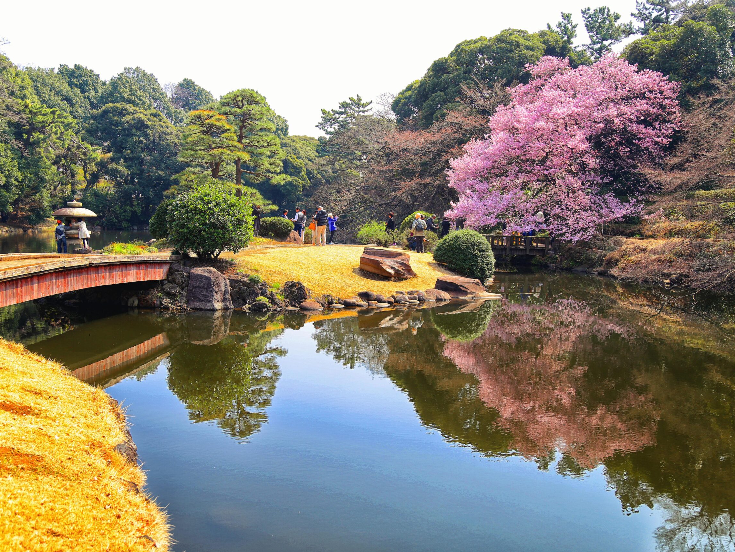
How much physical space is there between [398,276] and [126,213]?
38258 mm

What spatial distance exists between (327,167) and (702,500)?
159 feet

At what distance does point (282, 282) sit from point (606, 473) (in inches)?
462

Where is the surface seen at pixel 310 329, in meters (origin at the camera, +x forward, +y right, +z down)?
(13.46, -1.44, 1.35)

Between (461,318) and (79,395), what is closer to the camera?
(79,395)

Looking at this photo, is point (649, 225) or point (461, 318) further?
point (649, 225)

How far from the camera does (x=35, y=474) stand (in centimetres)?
395

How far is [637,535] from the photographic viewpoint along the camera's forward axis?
5.08 metres

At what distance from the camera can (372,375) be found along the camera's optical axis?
983 centimetres

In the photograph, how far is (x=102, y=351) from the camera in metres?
10.3

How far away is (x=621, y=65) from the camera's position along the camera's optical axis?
87.3ft

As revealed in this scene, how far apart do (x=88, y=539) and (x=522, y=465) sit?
4.67 metres

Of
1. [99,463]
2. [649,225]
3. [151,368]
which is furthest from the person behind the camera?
[649,225]

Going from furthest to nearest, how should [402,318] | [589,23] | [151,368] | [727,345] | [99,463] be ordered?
1. [589,23]
2. [402,318]
3. [727,345]
4. [151,368]
5. [99,463]

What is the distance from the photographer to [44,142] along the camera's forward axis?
4326 centimetres

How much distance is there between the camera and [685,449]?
690cm

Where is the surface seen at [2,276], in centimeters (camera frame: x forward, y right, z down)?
(872, -608, 1)

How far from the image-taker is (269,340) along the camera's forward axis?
12.1m

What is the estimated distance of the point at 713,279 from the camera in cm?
1655

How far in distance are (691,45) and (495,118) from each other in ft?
33.6

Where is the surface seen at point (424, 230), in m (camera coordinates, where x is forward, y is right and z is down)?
(24.51, 2.60, -2.07)

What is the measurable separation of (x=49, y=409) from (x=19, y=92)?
53586 mm
